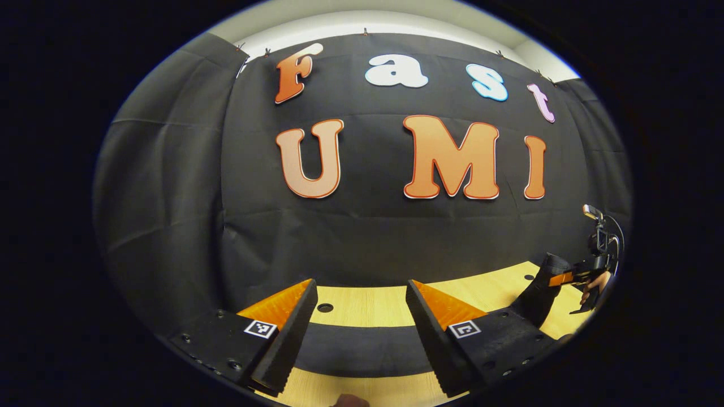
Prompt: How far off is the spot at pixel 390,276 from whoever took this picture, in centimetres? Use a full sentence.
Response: The spot at pixel 390,276 sits 62.6 centimetres from the camera.

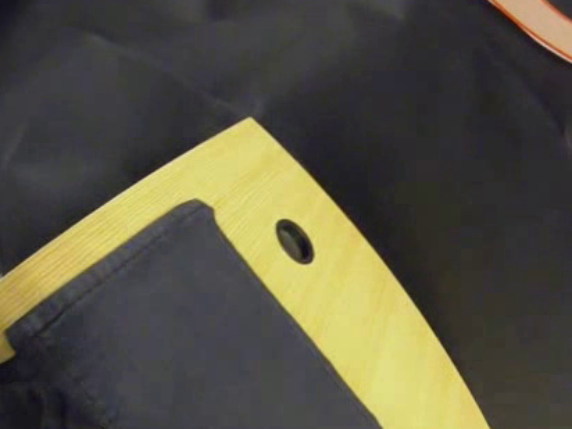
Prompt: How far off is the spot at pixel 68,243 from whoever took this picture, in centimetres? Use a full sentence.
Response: The spot at pixel 68,243 sits 27.4 centimetres from the camera.

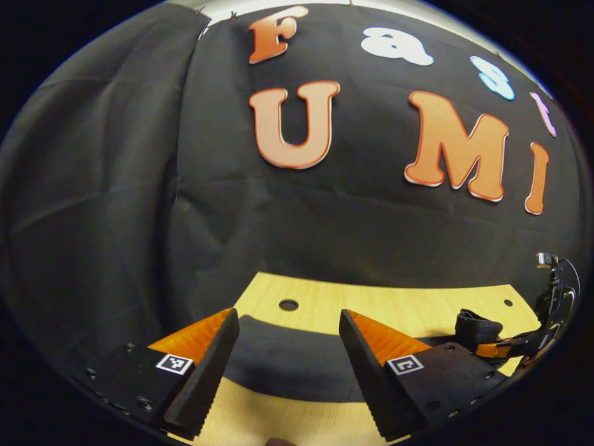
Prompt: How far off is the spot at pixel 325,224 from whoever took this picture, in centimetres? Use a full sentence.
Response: The spot at pixel 325,224 sits 56.5 centimetres from the camera.

